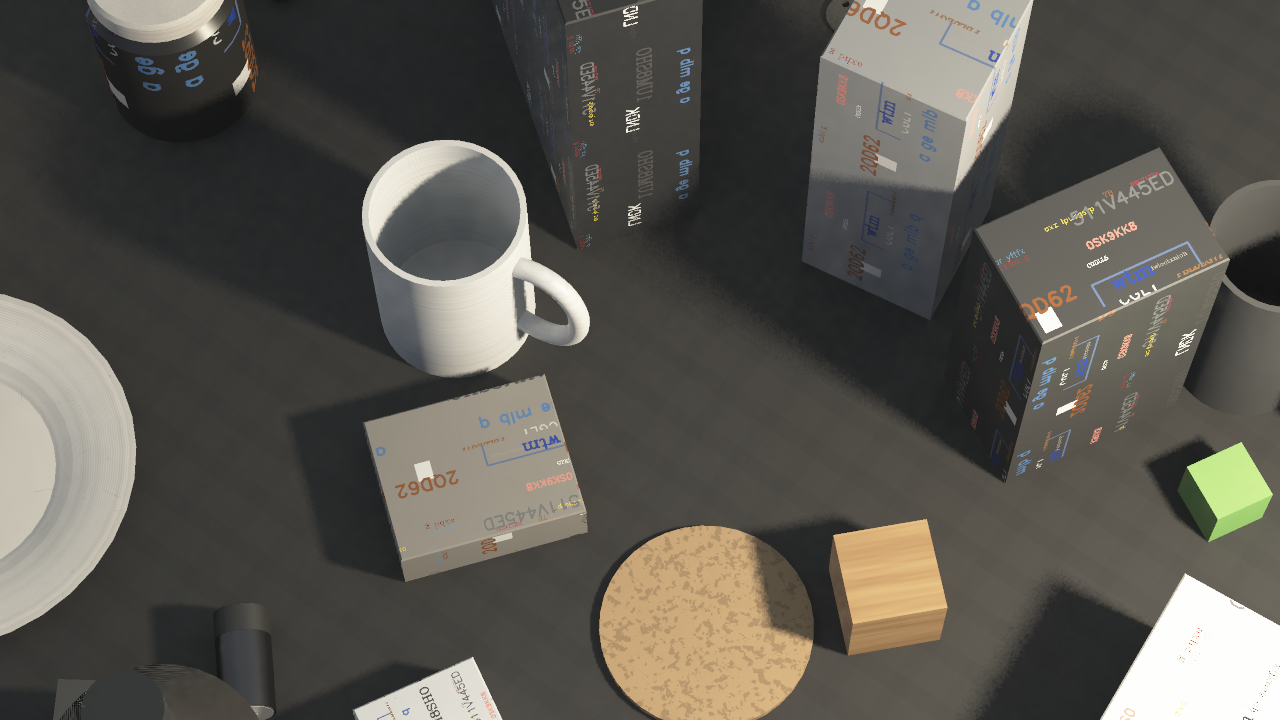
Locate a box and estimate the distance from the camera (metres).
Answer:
[909,141], 1.365 metres

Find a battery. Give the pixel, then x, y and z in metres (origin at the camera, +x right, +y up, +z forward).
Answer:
(246, 654), at (-0.180, -0.134, 1.412)

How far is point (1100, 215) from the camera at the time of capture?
1.353 metres

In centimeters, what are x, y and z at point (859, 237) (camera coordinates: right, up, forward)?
(10.4, 5.8, 146.8)

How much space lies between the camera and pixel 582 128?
4.641ft

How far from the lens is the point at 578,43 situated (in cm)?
134.5

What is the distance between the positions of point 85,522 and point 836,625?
0.356 m

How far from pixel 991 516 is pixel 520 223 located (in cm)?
26.4

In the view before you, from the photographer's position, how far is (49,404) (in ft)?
4.873

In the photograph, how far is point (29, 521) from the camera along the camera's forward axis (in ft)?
4.801

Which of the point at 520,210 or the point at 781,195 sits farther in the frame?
the point at 781,195

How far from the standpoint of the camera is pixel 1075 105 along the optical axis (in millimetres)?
1557

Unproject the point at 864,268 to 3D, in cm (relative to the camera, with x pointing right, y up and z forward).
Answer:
(10.8, 4.4, 149.4)

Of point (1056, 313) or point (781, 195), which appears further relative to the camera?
point (781, 195)

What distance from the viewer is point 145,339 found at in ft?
4.943

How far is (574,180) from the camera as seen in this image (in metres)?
1.457

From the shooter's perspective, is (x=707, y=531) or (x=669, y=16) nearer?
(x=669, y=16)

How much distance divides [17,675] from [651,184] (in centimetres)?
37.7

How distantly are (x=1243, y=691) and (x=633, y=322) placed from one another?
35.1 centimetres
